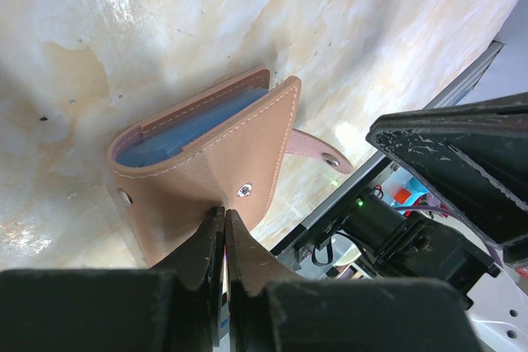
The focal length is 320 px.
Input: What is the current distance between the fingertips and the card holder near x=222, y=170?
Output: Looks like 3.5 centimeters.
